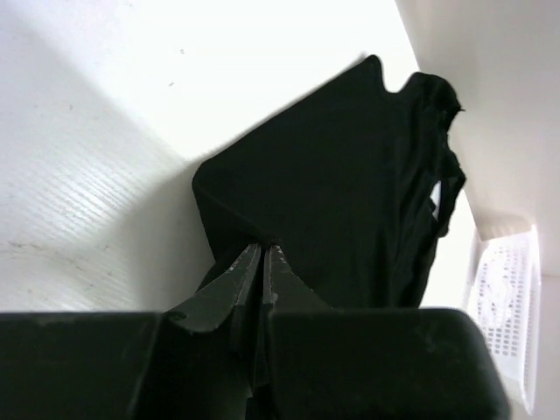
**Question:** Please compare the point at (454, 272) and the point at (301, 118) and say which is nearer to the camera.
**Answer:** the point at (301, 118)

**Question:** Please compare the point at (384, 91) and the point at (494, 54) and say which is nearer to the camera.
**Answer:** the point at (384, 91)

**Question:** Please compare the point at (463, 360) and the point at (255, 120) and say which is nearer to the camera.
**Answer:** the point at (463, 360)

